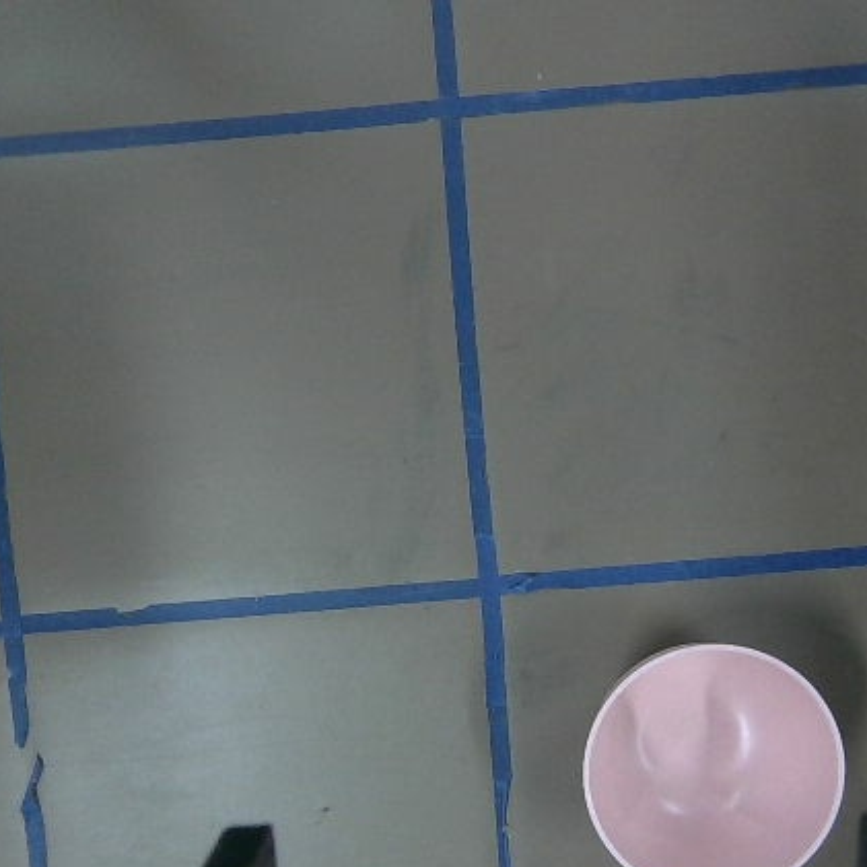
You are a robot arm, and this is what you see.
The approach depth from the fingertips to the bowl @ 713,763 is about 12.5 inches.
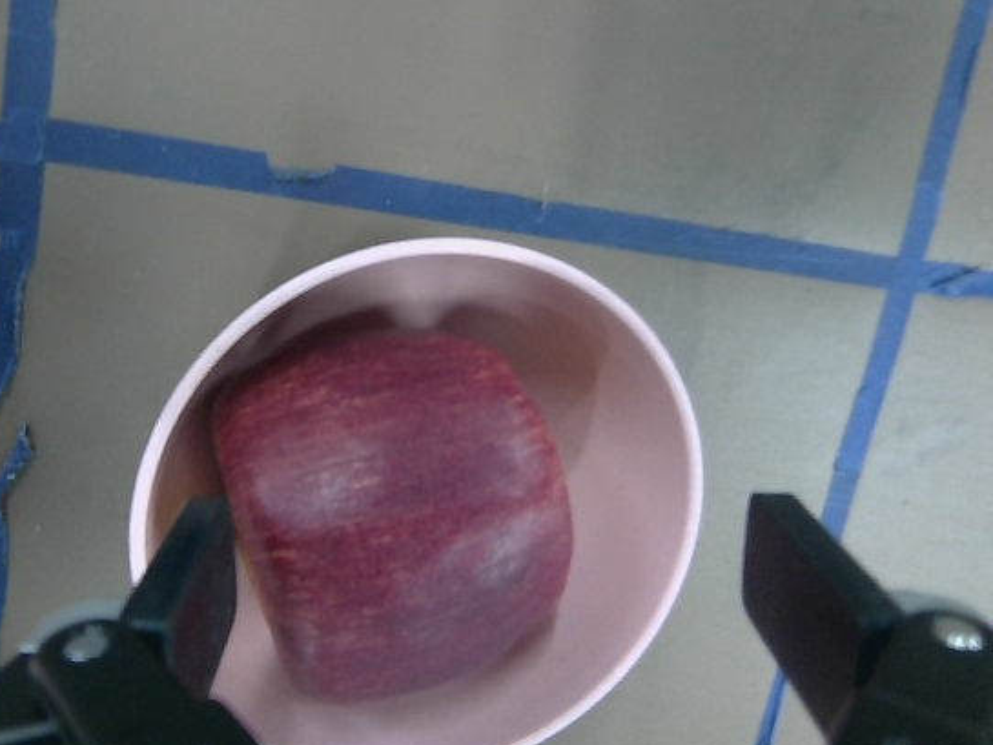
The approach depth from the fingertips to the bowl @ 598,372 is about 2.2 inches.
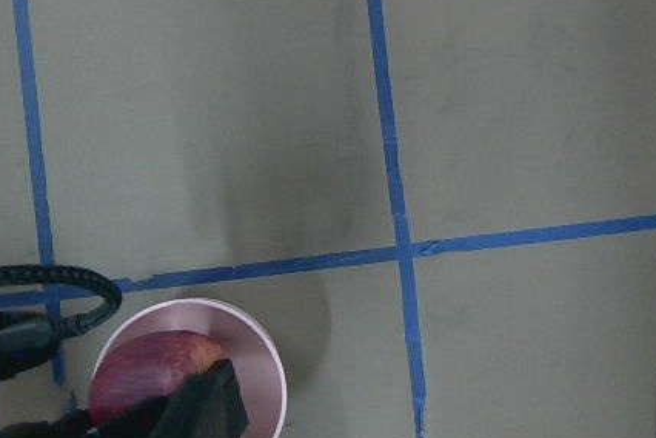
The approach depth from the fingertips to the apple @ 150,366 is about 9.5 inches.
